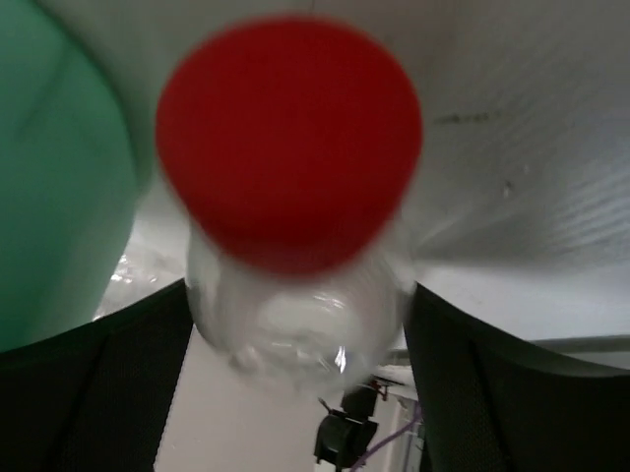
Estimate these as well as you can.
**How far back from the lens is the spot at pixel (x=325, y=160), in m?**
0.088 m

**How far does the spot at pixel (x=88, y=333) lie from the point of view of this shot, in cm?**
9.1 cm

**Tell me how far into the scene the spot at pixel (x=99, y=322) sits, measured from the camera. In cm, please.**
9.9 cm

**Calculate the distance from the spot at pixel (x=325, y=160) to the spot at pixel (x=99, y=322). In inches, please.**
2.8 in

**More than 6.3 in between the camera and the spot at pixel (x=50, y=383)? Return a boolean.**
False

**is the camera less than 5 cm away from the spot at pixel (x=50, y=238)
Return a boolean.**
False

